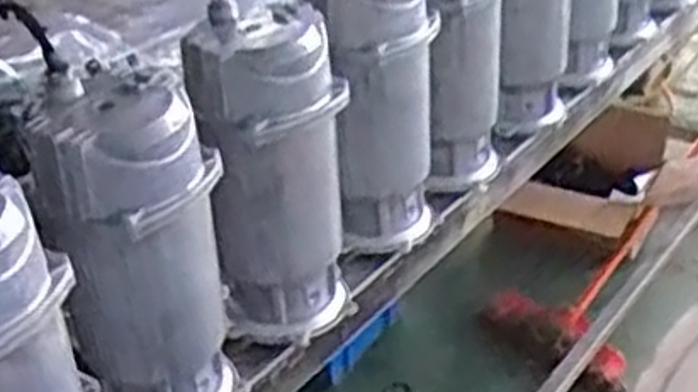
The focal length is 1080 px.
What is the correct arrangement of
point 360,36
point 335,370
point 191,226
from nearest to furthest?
1. point 191,226
2. point 360,36
3. point 335,370

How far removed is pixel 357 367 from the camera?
87.68 inches

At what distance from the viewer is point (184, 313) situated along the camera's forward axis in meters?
0.904

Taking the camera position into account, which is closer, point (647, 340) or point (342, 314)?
point (342, 314)

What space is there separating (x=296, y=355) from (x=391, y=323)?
4.307 ft

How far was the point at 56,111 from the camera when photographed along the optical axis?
814 mm

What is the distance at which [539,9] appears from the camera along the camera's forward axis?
1.288 metres

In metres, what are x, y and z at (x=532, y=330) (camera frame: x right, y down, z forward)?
(0.398, 0.291, 2.326)

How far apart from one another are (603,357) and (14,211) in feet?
5.130

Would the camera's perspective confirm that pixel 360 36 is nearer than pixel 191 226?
No

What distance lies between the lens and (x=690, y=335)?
2293mm

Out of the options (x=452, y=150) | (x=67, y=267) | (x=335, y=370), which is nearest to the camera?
(x=67, y=267)

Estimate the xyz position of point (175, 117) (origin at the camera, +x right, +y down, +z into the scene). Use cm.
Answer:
(-12.7, -5.7, 81.3)

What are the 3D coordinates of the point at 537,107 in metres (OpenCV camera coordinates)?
(0.237, -0.111, 1.358)

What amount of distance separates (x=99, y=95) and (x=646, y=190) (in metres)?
1.905

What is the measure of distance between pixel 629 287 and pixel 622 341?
11.4 cm

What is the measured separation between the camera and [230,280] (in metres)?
1.012

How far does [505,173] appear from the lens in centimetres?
131.1

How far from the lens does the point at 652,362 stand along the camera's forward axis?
2.211 metres

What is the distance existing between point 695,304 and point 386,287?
1409 millimetres

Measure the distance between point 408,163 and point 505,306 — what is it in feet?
4.286

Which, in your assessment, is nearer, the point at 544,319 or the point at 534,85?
the point at 534,85

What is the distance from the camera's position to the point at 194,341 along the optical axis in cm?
92.5
